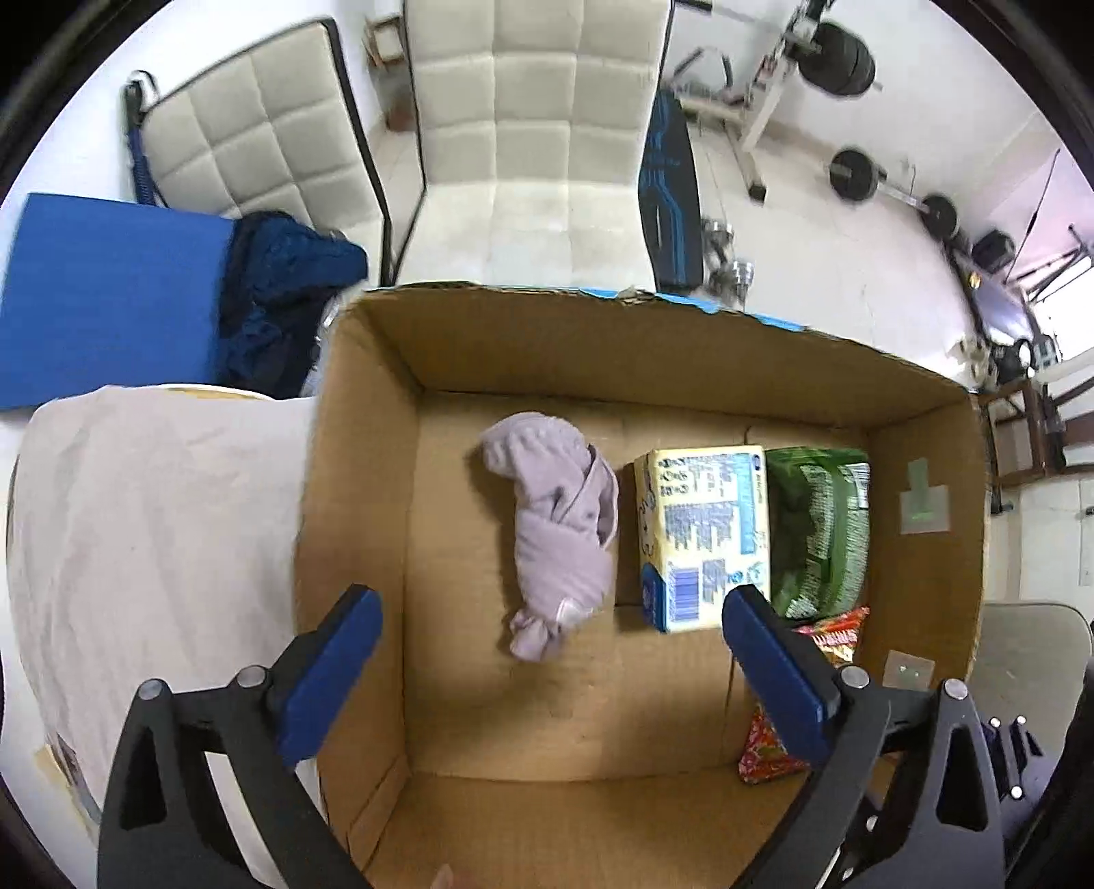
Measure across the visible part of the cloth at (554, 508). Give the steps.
Real size ≈ 9.8 cm
Edges: (540, 413), (572, 629)
Apparent size = sqrt((572 - 540)^2 + (629 - 413)^2) = 218 px
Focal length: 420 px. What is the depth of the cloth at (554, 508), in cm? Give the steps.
Distance = focal length * real size / apparent size = 420 * 9.8 / 218 = 18.9 cm
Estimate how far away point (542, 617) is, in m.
0.183
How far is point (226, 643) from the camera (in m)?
0.192
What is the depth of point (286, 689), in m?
0.060
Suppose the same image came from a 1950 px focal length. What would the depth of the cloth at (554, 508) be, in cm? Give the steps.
Distance = focal length * real size / apparent size = 1950 * 9.8 / 218 = 87.7 cm
